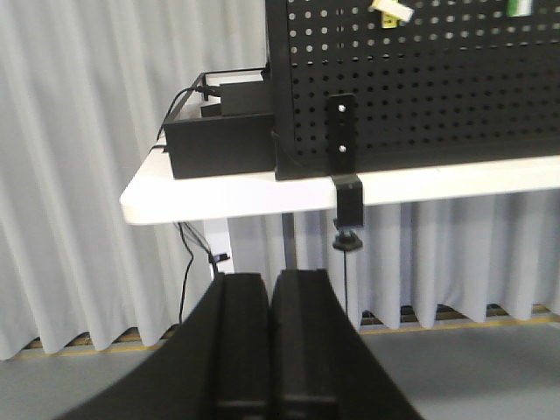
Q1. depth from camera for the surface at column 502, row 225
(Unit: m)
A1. The camera is 1.366 m from the surface at column 502, row 225.

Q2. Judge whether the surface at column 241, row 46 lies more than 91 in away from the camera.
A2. no

